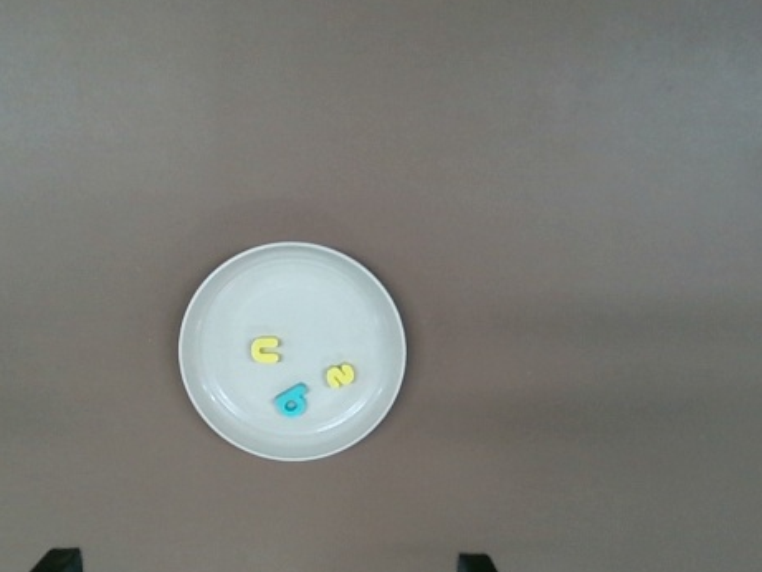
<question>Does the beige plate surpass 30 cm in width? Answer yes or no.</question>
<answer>No.</answer>
